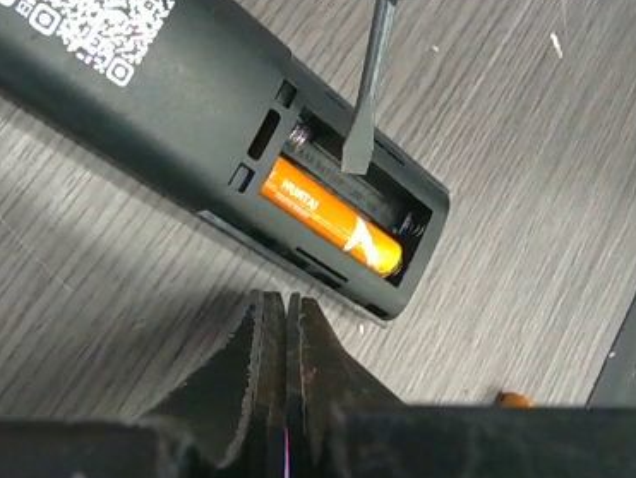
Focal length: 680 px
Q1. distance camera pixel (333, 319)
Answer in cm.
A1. 16.7 centimetres.

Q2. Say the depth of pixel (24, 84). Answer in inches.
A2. 4.3 inches.

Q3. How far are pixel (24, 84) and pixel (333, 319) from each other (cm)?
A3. 9.0 centimetres.

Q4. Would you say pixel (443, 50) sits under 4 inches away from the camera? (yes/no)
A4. No.

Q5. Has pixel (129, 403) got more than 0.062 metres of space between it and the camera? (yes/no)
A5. Yes.

